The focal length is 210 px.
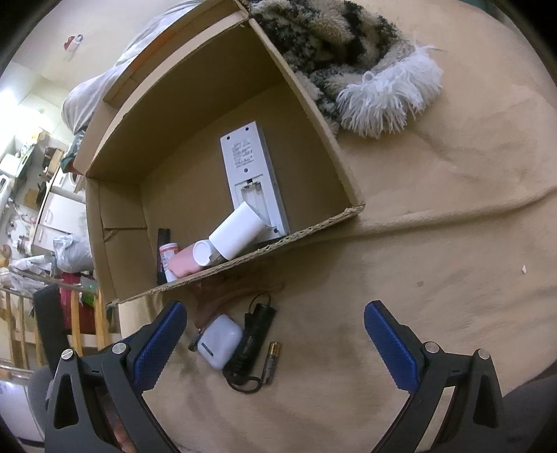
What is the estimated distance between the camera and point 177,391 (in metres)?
0.219

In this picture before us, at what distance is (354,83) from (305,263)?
7.17 inches

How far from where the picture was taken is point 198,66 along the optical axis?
0.455 ft

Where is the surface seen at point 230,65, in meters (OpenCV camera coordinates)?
(-0.045, -0.171, 0.152)

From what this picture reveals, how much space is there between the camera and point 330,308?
168 millimetres

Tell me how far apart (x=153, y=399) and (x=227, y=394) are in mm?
183

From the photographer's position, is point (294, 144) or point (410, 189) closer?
point (410, 189)

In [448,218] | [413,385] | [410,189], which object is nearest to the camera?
[413,385]

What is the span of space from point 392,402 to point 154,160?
392mm

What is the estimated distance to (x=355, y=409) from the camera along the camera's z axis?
0.131 m

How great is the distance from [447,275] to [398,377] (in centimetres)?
11.0

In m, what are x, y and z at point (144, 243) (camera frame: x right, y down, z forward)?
(-0.198, 0.002, 0.276)

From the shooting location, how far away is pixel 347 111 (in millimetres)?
166

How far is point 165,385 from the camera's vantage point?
9.08 inches

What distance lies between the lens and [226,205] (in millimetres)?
232

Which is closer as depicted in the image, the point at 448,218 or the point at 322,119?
the point at 322,119

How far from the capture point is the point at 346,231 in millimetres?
174

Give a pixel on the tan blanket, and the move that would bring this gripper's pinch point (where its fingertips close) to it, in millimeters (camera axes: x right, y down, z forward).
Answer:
(435,244), offset (126, -34, 9)
